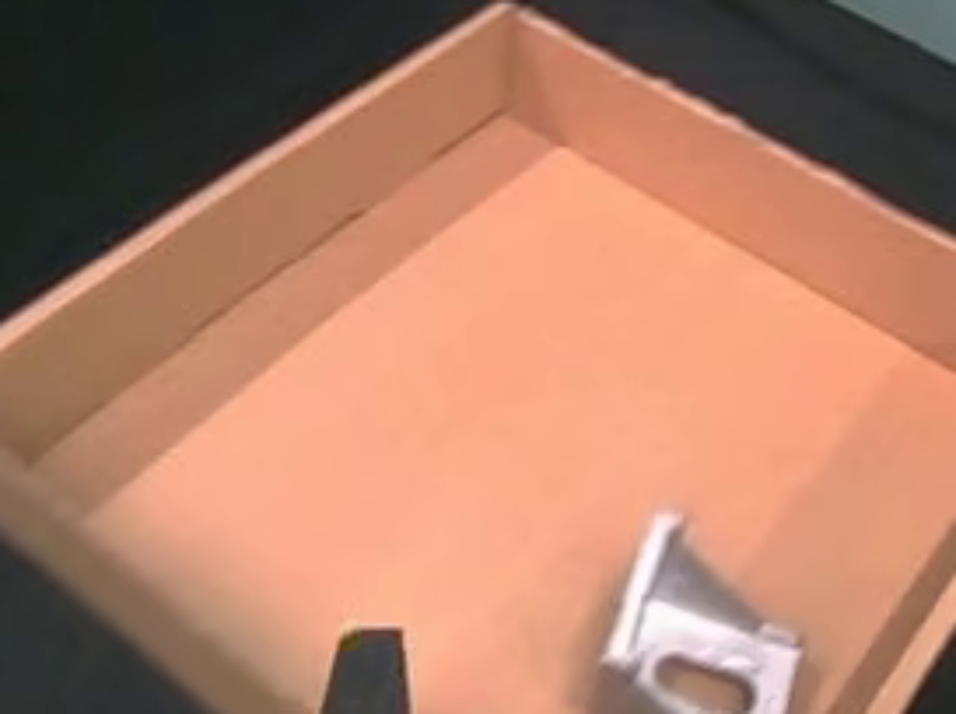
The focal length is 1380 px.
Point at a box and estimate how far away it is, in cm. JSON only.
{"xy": [520, 306], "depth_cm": 37.8}
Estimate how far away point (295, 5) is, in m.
0.468
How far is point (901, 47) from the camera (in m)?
0.490
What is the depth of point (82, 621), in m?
0.297
